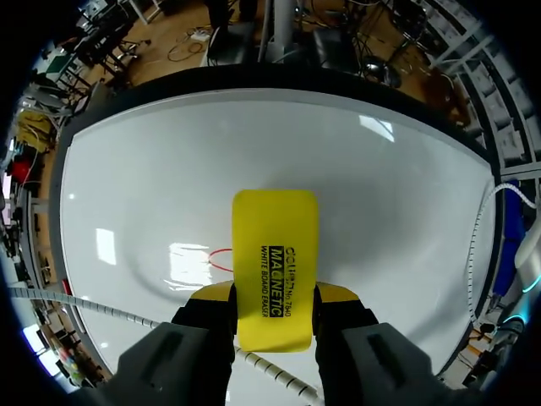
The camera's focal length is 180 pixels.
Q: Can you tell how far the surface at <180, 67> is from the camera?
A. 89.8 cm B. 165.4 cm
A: A
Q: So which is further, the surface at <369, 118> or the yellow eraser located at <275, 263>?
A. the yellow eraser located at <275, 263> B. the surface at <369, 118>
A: B
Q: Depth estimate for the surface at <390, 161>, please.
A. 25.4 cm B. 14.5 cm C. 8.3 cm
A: B
